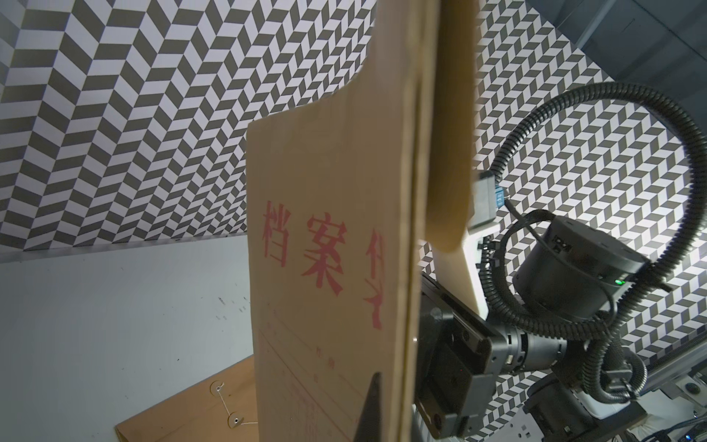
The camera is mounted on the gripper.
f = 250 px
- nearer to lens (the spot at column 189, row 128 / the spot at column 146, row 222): the spot at column 189, row 128
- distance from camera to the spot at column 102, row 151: 0.357 m
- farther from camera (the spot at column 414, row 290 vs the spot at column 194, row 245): the spot at column 194, row 245
